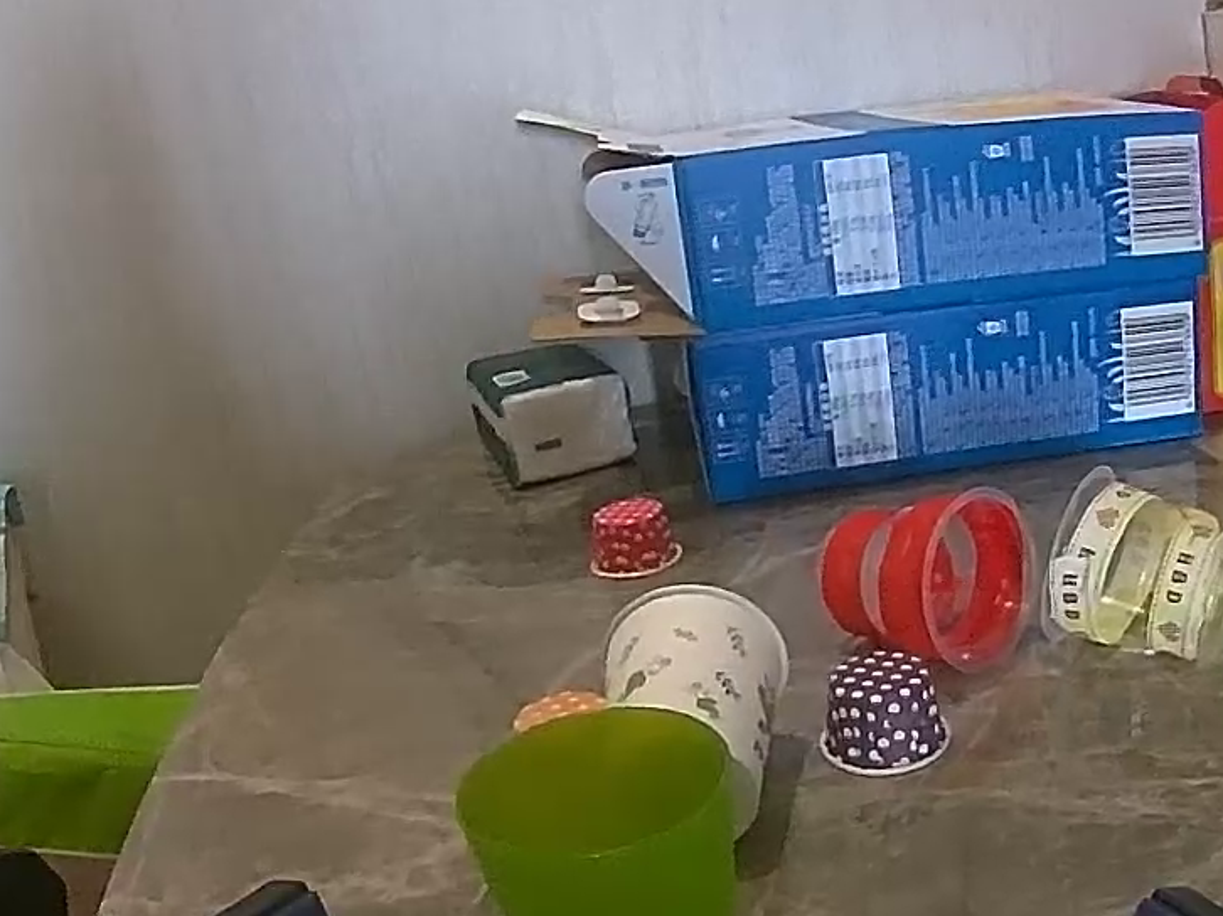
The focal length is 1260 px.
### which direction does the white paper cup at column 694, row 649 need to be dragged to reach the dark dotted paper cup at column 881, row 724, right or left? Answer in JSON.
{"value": "right"}

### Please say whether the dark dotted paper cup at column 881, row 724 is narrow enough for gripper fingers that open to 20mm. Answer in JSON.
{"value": false}

